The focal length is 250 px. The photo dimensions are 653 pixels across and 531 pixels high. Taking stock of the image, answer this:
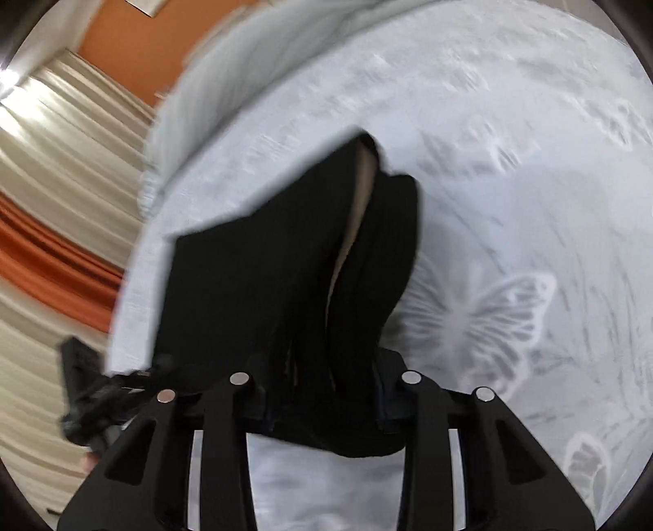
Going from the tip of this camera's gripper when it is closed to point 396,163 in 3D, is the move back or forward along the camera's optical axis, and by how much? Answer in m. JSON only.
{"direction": "forward", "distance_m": 0.078}

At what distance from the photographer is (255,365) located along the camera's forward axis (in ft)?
0.290

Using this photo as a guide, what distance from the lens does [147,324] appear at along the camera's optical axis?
0.445m

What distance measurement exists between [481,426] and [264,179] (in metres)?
0.375

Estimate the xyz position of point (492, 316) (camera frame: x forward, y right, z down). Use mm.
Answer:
(115, 93, 28)

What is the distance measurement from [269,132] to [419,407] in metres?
0.518

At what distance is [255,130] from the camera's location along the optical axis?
0.522 metres

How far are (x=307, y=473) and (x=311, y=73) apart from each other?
2.545 feet

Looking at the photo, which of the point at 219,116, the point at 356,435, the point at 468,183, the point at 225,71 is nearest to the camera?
the point at 356,435

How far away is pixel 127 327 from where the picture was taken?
57.5cm

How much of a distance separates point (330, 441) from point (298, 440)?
59mm

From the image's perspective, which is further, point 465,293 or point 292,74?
point 292,74

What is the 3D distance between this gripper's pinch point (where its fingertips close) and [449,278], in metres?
0.081

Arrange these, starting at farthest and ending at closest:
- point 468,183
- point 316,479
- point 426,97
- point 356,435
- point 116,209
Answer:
point 116,209
point 426,97
point 468,183
point 316,479
point 356,435

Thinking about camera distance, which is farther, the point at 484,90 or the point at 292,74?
the point at 292,74

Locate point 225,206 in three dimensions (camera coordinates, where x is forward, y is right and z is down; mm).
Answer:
(398, -169, -100)

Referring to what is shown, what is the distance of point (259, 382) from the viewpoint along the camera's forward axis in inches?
3.14

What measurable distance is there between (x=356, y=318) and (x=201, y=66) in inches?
37.61

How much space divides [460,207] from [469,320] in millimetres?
78

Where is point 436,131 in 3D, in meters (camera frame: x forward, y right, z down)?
(0.193, 0.104, -0.125)

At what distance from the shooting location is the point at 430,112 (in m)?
0.208

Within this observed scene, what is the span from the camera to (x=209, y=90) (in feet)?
2.004

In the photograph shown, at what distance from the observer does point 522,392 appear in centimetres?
8.7

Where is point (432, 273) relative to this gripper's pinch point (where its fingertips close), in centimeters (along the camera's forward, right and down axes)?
(1.9, 6.7, -3.1)

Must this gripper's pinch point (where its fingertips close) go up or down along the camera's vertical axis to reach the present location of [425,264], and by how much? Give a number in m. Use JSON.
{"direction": "up", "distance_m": 0.037}

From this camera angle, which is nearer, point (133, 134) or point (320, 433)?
point (320, 433)

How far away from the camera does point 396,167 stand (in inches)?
8.03
